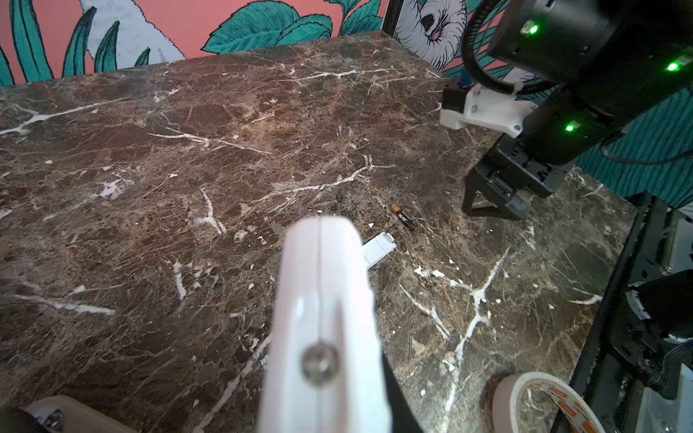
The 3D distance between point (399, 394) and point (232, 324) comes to 21.5 cm.
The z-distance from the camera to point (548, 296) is 31.2 cm.
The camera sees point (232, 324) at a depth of 23.1 cm.
